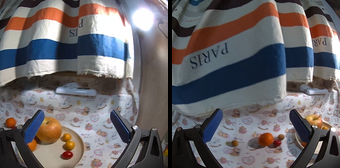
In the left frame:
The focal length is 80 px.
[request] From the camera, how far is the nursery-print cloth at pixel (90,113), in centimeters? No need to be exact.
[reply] approximately 28 cm
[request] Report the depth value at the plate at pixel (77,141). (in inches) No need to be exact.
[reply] approximately 8 in
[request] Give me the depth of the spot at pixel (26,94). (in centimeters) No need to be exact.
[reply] approximately 24 cm
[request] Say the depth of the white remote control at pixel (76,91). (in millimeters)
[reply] approximately 255 mm
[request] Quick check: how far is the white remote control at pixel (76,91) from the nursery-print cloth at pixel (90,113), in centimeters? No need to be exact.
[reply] approximately 10 cm
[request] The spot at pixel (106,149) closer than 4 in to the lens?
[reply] no
